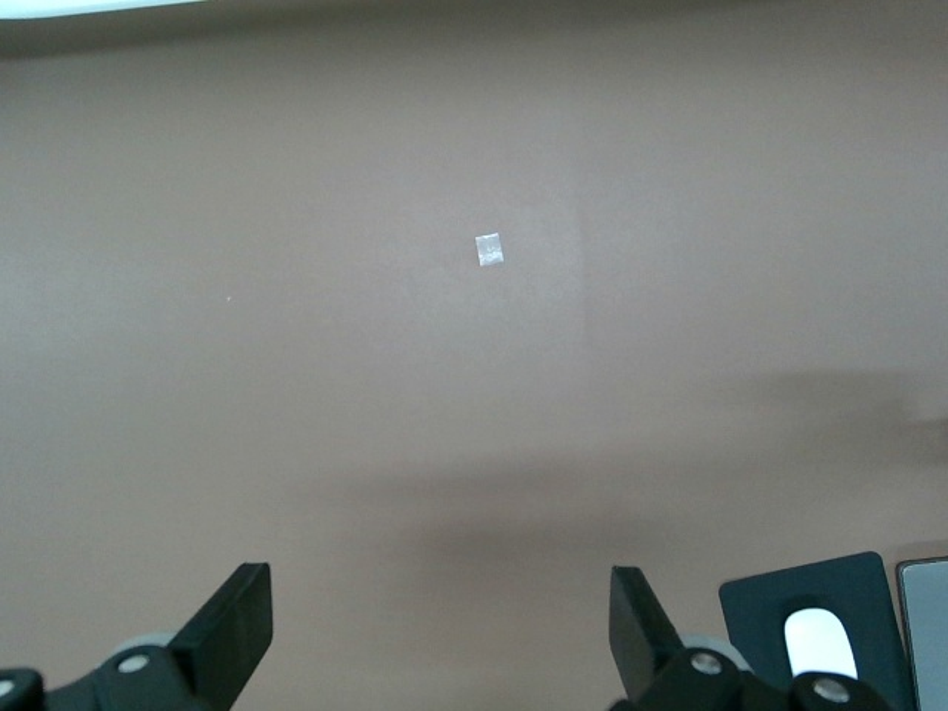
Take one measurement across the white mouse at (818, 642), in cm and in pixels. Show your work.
Actual span ≈ 5.8 cm
Edge pixels: (785, 642), (849, 642)
Span in pixels = 849 − 785 = 64 px
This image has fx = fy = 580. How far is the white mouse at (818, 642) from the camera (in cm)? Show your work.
Distance from the camera = focal length × actual span / span in pixels = 580 × 5.8 / 64 = 52.6 cm
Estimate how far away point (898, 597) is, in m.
0.558
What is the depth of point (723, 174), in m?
0.554
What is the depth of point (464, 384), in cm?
58.4
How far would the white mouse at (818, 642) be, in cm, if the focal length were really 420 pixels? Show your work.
Distance from the camera = focal length × actual span / span in pixels = 420 × 5.8 / 64 = 38.1 cm
